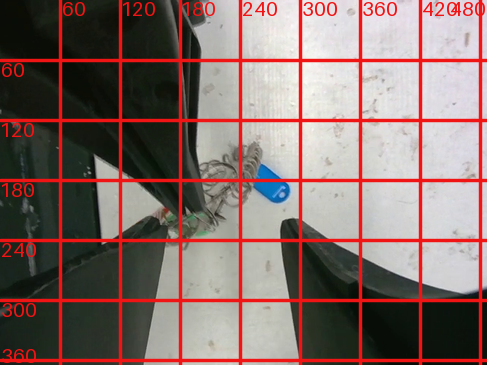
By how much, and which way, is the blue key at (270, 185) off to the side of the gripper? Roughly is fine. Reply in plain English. 41mm to the right, more or less.
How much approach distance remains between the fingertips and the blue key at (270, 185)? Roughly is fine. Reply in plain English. The blue key at (270, 185): 107mm.
